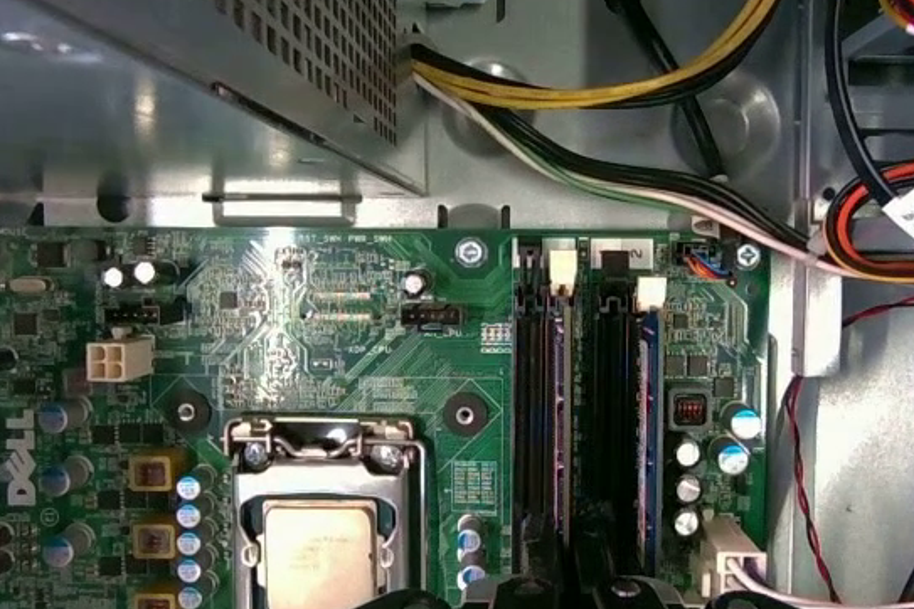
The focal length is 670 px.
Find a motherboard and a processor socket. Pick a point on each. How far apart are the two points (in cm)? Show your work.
Motherboard: pixel (258, 431), depth ≈ 17.5 cm
Processor socket: pixel (317, 544), depth ≈ 17.4 cm
Offset in the image plane ≈ 3.3 cm
Depth offset = 17.5 - 17.4 = 0.1 cm
Total distance = √(offset in the image plane² + depth offset²) = √(3.3² + 0.1²) = 3.3 cm
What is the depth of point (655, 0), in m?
0.183
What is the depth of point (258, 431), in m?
0.175
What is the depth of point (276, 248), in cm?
17.7
